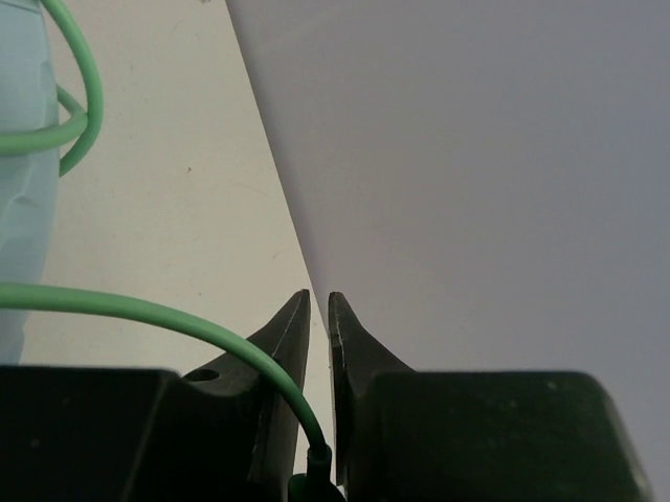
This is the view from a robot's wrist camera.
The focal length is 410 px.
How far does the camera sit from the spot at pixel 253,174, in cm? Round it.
60
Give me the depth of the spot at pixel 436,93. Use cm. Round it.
51
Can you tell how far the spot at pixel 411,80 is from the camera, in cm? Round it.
52
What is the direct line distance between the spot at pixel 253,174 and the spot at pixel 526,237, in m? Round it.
0.38
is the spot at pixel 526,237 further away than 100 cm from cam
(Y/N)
N.
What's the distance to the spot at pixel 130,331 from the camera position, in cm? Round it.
41
